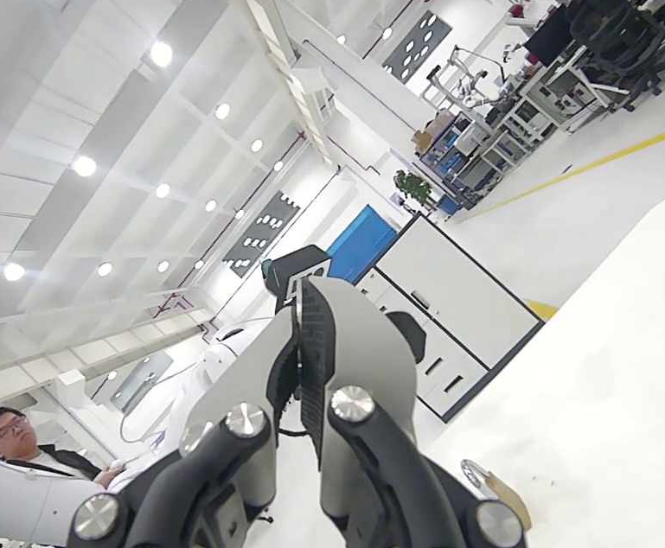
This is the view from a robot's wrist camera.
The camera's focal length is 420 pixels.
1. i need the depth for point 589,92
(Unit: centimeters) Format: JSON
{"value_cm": 439.5}
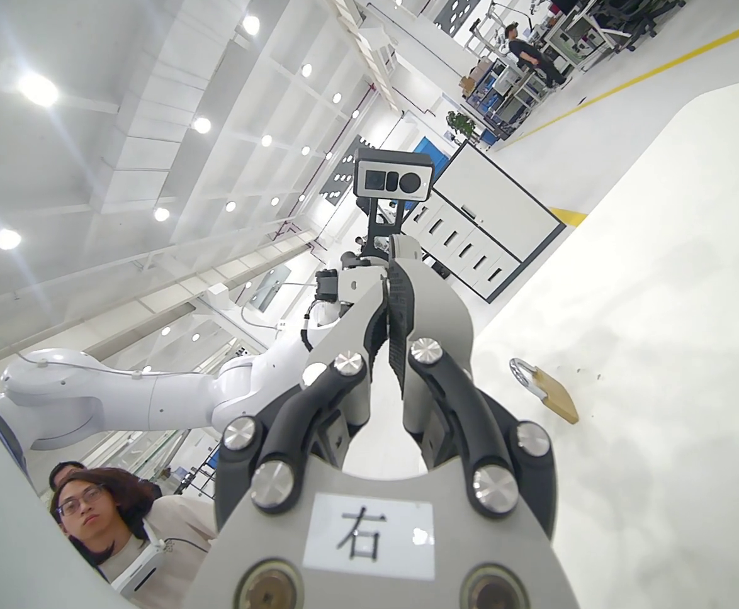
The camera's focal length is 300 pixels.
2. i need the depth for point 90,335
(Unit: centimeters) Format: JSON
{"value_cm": 389.7}
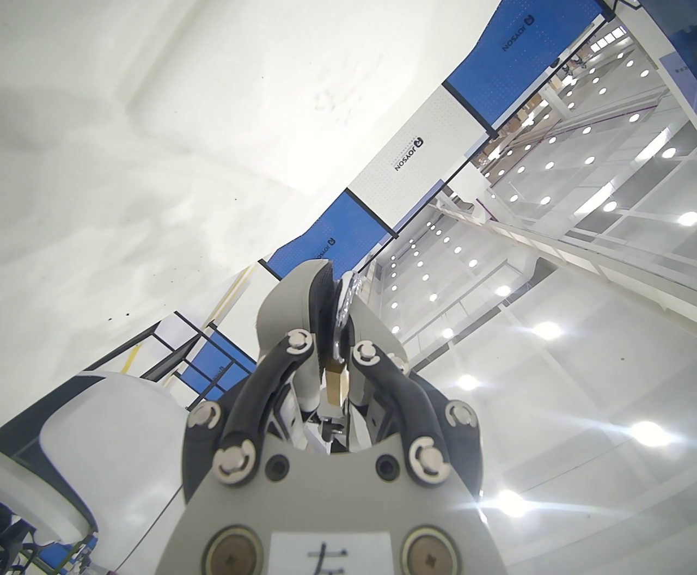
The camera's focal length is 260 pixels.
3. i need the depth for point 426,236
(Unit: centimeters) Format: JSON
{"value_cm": 1281.8}
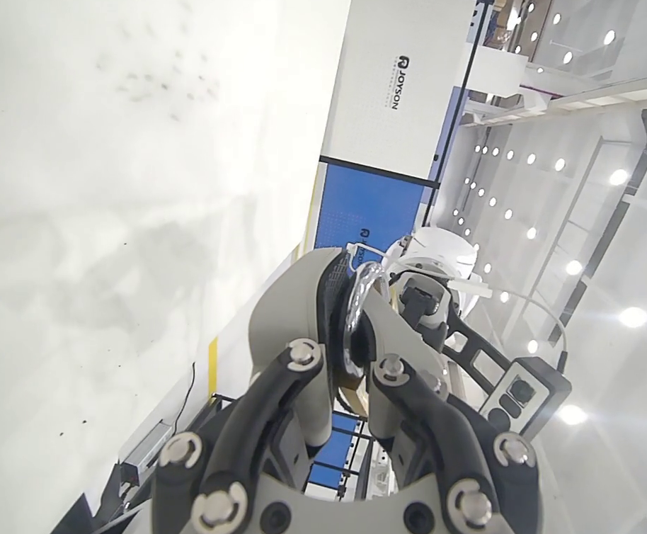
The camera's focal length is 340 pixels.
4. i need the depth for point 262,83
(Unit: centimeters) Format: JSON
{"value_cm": 36.3}
